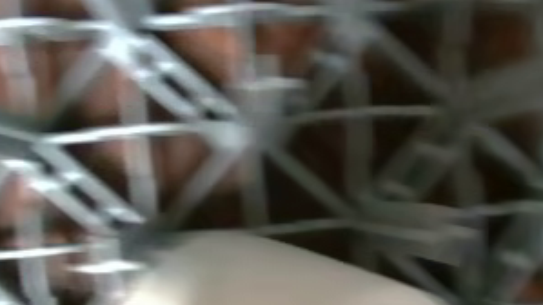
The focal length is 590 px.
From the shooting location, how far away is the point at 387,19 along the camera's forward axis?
0.213 meters

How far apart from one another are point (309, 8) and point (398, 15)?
3.1 cm

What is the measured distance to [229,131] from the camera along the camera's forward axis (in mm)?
205

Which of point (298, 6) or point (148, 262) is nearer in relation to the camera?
point (148, 262)

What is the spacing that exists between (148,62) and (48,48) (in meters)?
0.035

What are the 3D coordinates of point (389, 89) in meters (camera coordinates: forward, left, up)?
(0.212, -0.041, 0.021)

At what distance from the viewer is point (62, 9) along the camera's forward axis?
20.6 centimetres

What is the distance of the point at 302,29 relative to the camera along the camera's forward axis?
0.694 feet

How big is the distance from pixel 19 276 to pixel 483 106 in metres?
0.167

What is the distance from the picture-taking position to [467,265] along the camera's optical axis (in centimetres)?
21.1

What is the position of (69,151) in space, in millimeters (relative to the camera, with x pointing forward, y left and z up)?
(201, 69, 0)

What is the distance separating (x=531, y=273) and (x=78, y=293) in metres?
0.163

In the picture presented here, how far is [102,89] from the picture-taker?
20.5 centimetres

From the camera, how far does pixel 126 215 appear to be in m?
0.198

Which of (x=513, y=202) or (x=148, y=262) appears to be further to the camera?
(x=513, y=202)

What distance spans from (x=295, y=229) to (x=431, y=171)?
5.2 centimetres

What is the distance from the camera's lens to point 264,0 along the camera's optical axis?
0.695 ft

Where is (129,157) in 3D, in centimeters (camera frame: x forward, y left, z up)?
(20.3, 4.9, -0.2)

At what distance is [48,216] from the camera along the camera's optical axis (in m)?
0.196

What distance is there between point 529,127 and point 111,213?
151 mm
